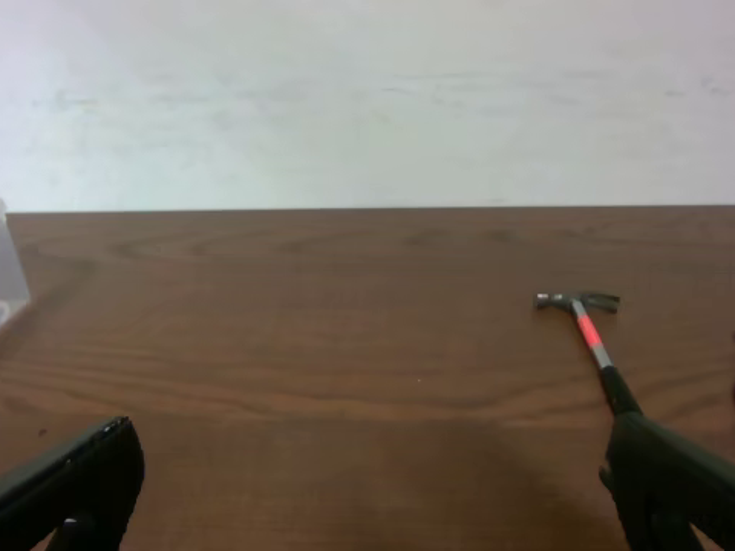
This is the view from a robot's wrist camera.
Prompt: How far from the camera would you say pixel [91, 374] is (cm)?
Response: around 37.1cm

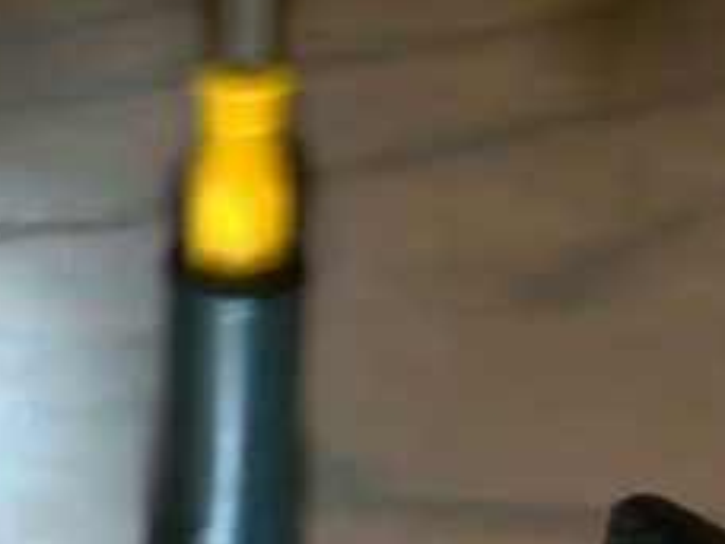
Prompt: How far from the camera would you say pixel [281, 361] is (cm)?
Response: around 12.8cm

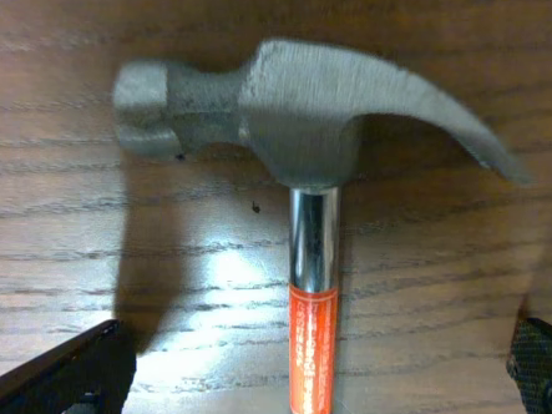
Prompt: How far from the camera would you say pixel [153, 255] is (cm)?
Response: around 9.2cm

